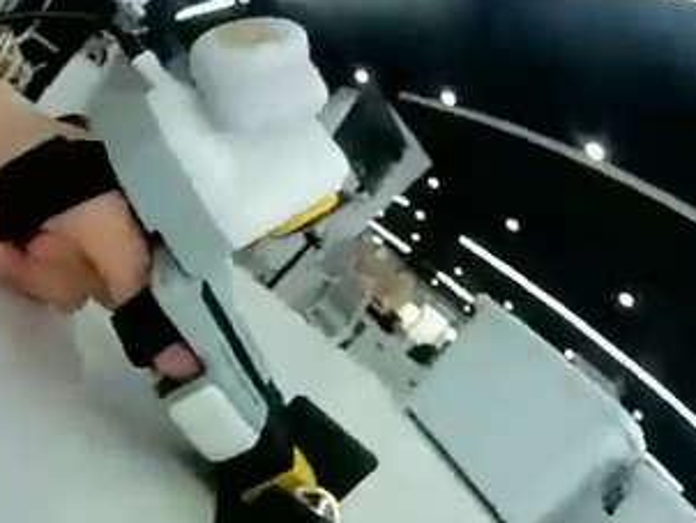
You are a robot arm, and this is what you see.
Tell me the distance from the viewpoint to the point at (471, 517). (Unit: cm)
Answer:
The point at (471, 517) sits about 56.0 centimetres away.
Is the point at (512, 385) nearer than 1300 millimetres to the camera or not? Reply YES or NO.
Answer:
YES
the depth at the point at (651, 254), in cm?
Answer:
The camera is 365.1 centimetres from the point at (651, 254).
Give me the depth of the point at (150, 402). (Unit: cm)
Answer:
Around 19.1 centimetres.
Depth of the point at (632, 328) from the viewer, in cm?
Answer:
Roughly 442.1 centimetres.
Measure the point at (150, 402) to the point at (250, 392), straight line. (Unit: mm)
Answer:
I get 57 millimetres.
